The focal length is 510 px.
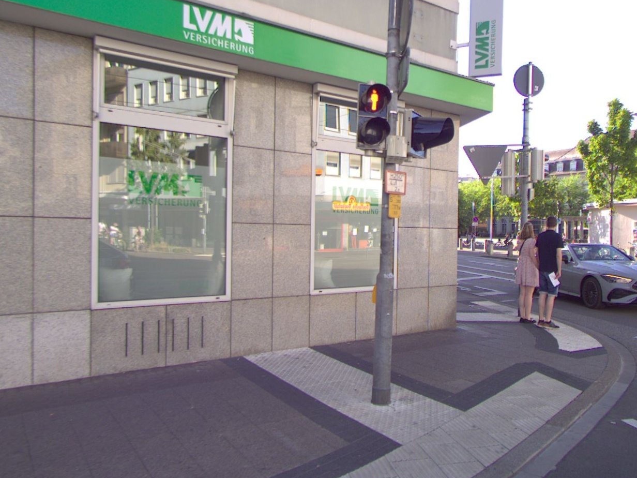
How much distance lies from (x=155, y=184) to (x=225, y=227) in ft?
2.92

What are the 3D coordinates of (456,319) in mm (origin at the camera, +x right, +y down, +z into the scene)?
(2340, 1302, 8564)

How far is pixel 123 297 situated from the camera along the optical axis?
539 cm

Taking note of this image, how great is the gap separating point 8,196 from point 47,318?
1138mm

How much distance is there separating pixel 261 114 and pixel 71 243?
251 centimetres

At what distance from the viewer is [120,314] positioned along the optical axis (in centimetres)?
534

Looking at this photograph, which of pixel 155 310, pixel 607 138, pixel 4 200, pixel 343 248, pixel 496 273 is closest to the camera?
pixel 4 200

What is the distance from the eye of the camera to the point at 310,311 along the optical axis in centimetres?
656

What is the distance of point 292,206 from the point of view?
638 centimetres

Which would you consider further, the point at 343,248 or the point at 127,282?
the point at 343,248

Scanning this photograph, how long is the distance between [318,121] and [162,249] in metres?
2.47

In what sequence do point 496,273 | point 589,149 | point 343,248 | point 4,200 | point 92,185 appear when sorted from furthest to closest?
1. point 589,149
2. point 496,273
3. point 343,248
4. point 92,185
5. point 4,200

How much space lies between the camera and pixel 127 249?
5386 millimetres

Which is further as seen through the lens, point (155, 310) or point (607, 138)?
point (607, 138)

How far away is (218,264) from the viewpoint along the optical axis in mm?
5934

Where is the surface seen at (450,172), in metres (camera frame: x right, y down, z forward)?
(2.06, -1.00, 7.89)

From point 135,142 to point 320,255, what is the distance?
17.1 feet

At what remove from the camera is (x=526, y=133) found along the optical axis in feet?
31.1

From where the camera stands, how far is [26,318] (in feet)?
16.0

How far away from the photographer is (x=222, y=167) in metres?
5.97

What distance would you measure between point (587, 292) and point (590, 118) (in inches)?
749

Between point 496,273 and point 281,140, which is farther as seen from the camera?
point 496,273

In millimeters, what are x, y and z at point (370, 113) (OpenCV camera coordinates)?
(449, -1042, 4401)
